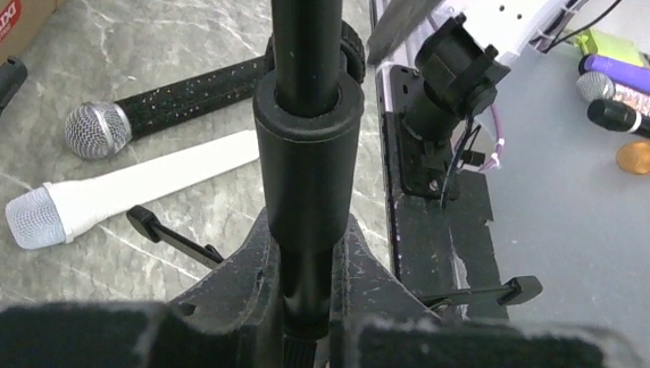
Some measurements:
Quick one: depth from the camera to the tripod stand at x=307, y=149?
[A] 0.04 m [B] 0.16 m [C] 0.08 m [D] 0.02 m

[C]

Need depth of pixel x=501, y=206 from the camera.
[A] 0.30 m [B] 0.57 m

[B]

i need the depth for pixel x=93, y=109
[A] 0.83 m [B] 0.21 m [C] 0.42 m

[C]

